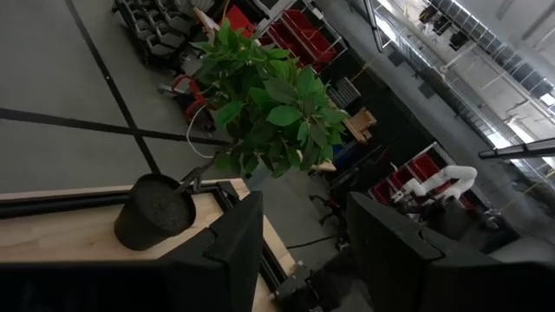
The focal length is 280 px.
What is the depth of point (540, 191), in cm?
367.3
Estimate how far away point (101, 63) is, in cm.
237.8
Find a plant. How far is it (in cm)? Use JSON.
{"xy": [280, 120], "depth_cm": 32.7}
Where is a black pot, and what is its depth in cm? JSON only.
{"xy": [157, 216], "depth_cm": 45.8}
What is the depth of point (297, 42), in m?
4.922
